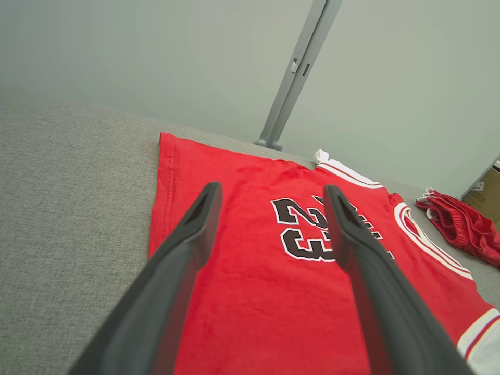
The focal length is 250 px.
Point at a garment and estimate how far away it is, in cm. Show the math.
Position in the image: (466, 228)
Edges: (462, 249), (484, 217)
Apparent size = √((484 - 462)² + (249 - 217)²) = 39 px
Physical size ≈ 6.5 cm
Depth = focal length · physical size / apparent size = 250 · 6.5 / 39 = 41.7 cm
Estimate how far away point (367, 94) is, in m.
0.784
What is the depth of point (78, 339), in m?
0.149
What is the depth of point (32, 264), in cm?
16.8
